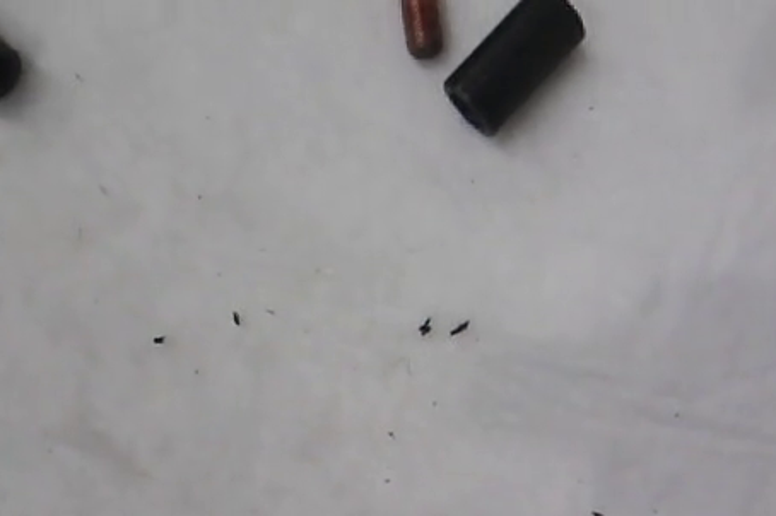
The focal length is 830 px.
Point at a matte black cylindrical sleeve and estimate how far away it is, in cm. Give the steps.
Location: (537, 35)
Opposite edges: (490, 35), (541, 83)
Apparent span = √((541 - 490)² + (83 - 35)²) = 70 px
Physical span ≈ 1.7 cm
Depth = focal length · physical span / apparent span = 830 · 1.7 / 70 = 20.2 cm
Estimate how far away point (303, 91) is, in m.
0.219
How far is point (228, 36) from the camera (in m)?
0.220
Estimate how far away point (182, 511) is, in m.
0.220
